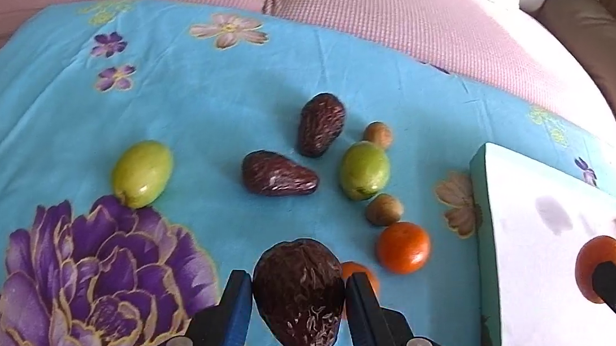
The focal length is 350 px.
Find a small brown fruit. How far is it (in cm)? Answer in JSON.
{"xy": [384, 210], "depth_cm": 24.0}
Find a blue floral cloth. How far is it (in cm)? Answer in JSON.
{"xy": [4, 266], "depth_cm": 17.1}
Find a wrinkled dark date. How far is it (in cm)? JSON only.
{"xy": [296, 284], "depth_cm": 11.9}
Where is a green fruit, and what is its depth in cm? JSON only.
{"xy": [142, 171], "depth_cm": 21.1}
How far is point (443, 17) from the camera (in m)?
0.49
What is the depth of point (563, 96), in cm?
46.2
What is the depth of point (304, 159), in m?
0.28
